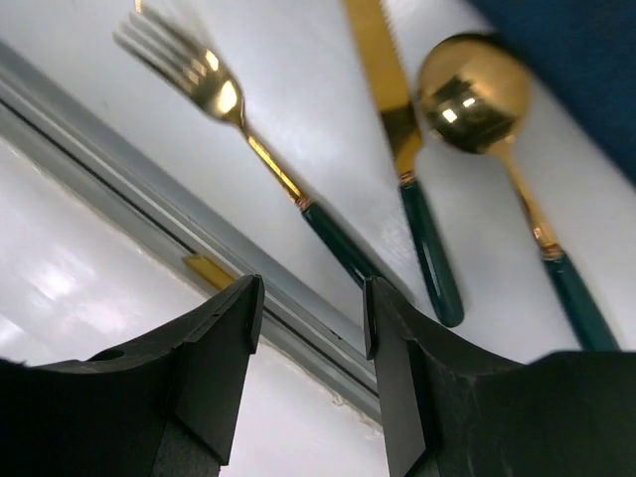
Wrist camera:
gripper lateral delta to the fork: 5.9 cm to the left
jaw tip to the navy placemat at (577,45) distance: 13.3 cm
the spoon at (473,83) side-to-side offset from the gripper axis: 6.3 cm to the right
